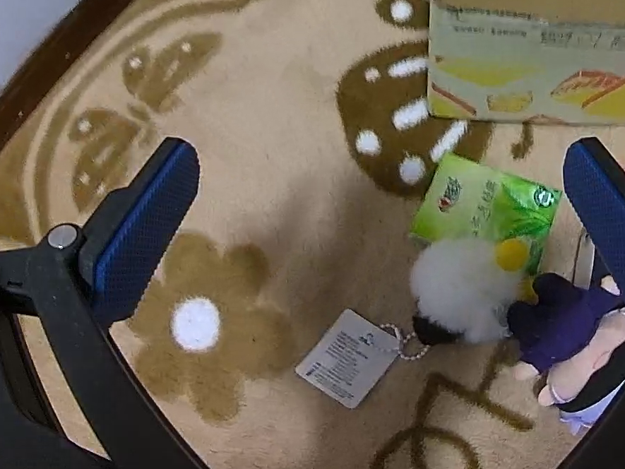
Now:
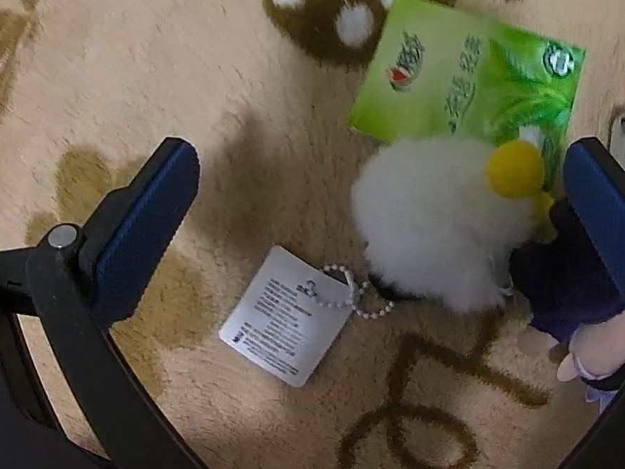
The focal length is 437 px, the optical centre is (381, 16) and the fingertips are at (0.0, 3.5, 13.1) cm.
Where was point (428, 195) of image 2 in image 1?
[459, 266]
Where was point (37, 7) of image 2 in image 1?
[152, 120]
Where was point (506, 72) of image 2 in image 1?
[510, 203]
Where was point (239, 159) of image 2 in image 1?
[327, 249]
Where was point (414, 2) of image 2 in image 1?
[455, 158]
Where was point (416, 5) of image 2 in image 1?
[456, 160]
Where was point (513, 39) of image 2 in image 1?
[515, 183]
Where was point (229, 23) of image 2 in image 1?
[323, 160]
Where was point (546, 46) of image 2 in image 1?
[536, 188]
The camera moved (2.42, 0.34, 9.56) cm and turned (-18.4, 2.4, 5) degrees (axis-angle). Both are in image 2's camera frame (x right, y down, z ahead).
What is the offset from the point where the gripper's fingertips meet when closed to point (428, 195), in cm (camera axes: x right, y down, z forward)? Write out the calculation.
Match in image 1: (459, 266)
Lens distortion: too large to triangulate
Depth: about 10.9 cm
Right of the camera: about 1.3 cm
Down from the camera: about 4.8 cm
From the fingertips = (right, down, depth) - fingertips = (1.3, 4.8, 10.9) - (0.0, 3.5, 13.1) = (1.3, 1.3, -2.2) cm
Between the fingers? yes
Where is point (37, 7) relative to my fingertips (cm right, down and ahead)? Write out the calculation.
Match in image 1: (152, 120)
Lens distortion: too large to triangulate
Depth: about 20.3 cm
Right of the camera: about -20.7 cm
Down from the camera: about -0.5 cm
From the fingertips = (right, down, depth) - fingertips = (-20.7, -0.5, 20.3) - (0.0, 3.5, 13.1) = (-20.7, -4.0, 7.2) cm
Between the fingers? no
